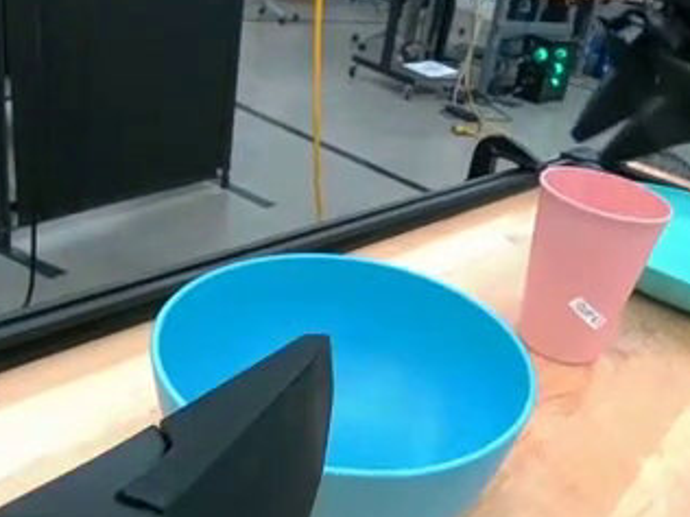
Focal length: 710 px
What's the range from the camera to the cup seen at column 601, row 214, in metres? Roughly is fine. 0.40 m
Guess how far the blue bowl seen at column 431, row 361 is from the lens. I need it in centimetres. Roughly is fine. 34 cm
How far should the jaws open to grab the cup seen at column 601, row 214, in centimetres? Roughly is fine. 7 cm
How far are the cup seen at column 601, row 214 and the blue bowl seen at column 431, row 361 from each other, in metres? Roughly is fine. 0.13 m
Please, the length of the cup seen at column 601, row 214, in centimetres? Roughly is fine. 12 cm
